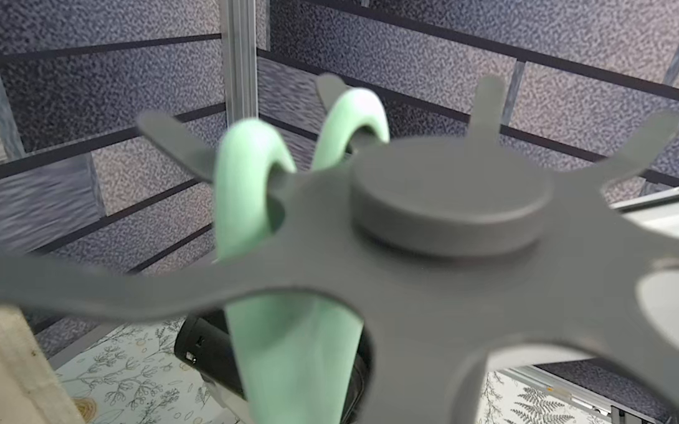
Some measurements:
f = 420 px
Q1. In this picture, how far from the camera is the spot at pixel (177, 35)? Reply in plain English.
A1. About 58.1 cm from the camera.

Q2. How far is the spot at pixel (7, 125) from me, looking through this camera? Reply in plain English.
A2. I'd estimate 45.8 cm.

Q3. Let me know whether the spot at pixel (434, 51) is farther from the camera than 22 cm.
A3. Yes

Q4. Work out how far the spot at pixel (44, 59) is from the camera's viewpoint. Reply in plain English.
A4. Depth: 46.7 cm.

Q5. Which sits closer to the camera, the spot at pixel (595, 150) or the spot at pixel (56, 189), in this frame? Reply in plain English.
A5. The spot at pixel (595, 150) is closer to the camera.

